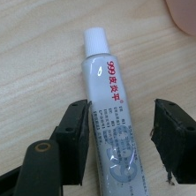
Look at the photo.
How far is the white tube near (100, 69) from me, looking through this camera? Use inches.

4.5 in

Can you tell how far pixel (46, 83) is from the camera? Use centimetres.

12.2 cm

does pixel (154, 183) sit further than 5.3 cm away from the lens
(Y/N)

Y

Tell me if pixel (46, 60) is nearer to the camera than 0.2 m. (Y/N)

Y

